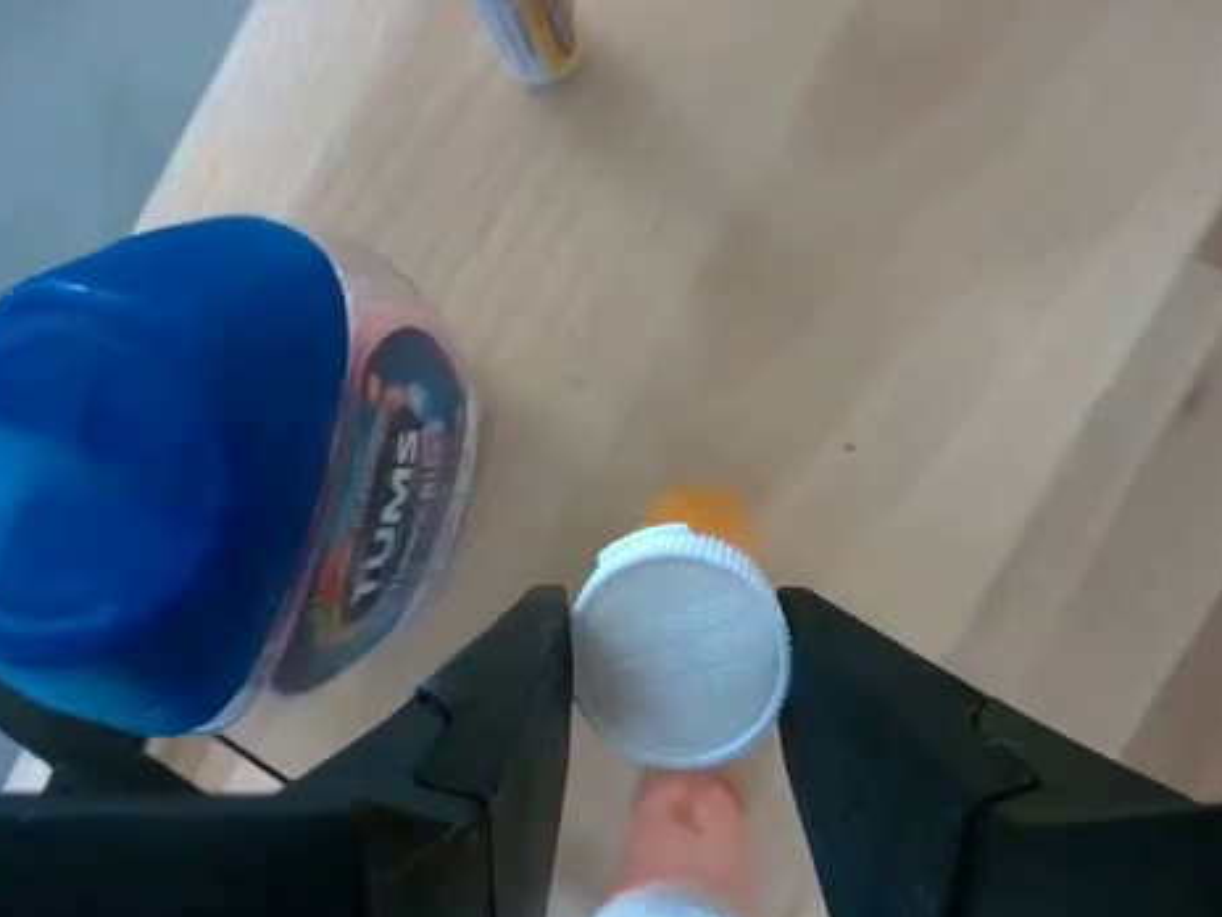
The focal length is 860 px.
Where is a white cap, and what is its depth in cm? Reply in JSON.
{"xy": [683, 633], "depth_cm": 9.6}
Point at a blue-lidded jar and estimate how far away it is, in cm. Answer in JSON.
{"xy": [185, 517], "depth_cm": 8.9}
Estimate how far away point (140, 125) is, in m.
1.26
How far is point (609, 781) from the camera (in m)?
0.17
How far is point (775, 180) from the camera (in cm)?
16.4
